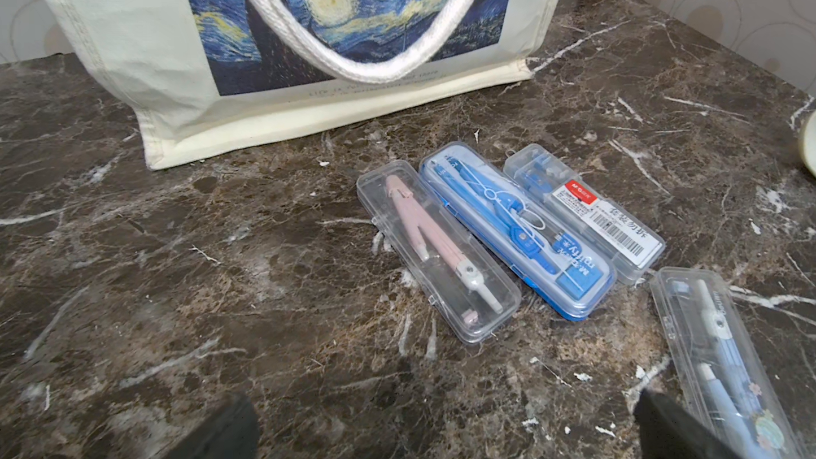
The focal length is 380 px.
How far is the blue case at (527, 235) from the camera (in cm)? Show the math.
True size: about 15.6 cm
Opposite edges: (436, 152), (599, 301)
Size in pixels = sqrt((599 - 436)^2 + (301 - 152)^2) = 221 px
Depth = focal length * true size / size in pixels = 380 * 15.6 / 221 = 26.8 cm
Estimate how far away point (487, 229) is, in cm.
26.4
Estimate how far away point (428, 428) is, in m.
0.197
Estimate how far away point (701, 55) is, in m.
0.482
